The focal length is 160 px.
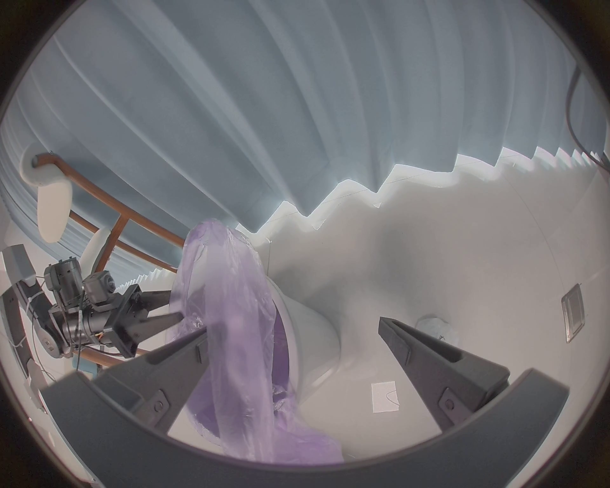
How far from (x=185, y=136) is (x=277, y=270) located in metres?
0.428

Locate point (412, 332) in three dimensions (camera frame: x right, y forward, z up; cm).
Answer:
(5.6, 6.8, -4.6)

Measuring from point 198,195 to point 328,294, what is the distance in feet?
1.628

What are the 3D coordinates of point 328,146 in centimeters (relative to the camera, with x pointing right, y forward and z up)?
(6.7, 39.3, 25.9)

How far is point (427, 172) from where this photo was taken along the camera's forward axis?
40.1 cm

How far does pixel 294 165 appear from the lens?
37.3cm

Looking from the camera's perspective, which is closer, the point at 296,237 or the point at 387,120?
the point at 387,120

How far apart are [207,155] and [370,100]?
0.390m

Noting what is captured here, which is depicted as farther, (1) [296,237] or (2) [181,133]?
(1) [296,237]

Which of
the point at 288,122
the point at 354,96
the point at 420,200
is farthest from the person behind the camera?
the point at 420,200

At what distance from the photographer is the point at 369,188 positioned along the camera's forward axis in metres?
0.432

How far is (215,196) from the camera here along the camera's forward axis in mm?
414

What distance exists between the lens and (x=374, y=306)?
32.1cm

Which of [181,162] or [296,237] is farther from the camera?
[296,237]

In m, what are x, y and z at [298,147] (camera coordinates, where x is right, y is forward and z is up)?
(-0.013, 0.352, 0.227)

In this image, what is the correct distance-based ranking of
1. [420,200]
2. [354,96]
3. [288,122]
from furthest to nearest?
1. [420,200]
2. [288,122]
3. [354,96]

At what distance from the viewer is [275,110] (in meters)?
0.276

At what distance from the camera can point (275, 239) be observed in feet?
1.764

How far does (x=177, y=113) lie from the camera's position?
24.6 centimetres

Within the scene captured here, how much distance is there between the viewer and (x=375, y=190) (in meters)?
0.421

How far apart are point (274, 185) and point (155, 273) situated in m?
1.159

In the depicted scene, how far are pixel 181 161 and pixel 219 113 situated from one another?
0.484ft

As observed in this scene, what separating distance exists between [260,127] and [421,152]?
0.407 m
